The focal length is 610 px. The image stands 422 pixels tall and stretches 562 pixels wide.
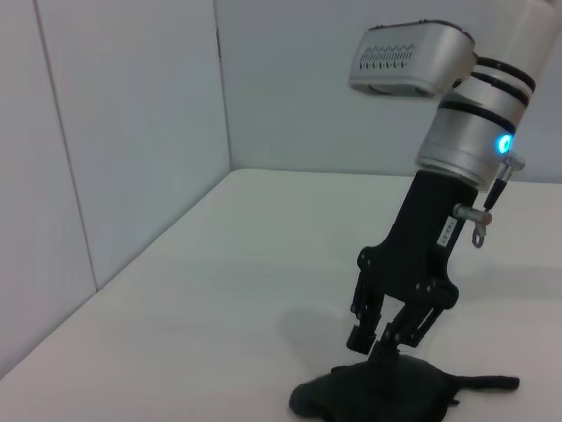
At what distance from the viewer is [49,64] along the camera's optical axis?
56.2 cm

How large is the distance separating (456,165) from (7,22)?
38.2 cm

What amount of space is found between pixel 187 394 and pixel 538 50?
0.38 meters

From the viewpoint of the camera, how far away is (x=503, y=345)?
0.56 m

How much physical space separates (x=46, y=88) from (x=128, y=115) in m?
0.14

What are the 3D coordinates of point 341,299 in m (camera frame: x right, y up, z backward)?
(0.063, -0.092, -0.636)

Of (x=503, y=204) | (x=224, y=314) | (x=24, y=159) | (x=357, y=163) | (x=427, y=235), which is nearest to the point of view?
(x=427, y=235)

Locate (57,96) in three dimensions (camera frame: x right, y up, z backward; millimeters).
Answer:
(-213, 109, -578)

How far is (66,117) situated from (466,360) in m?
0.44

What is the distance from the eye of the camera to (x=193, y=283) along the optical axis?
0.68m

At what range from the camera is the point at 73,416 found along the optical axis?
0.50 m

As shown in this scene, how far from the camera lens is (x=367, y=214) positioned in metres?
0.82

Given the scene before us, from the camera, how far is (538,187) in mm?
876

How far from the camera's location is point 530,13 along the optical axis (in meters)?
0.44

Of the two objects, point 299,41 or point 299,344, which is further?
point 299,41

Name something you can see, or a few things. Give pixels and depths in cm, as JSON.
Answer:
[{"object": "cloth", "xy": [375, 399], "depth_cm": 46.2}]

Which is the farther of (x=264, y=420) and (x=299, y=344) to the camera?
(x=299, y=344)

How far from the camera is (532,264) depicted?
68.5 centimetres
